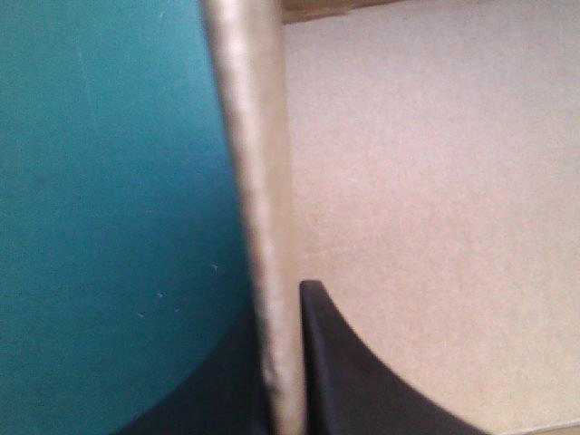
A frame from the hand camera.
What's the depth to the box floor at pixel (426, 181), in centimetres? 20 cm
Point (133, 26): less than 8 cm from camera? no
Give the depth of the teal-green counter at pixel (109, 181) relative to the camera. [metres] 0.21 m
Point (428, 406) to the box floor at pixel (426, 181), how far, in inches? 6 in
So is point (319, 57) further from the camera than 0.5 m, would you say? no
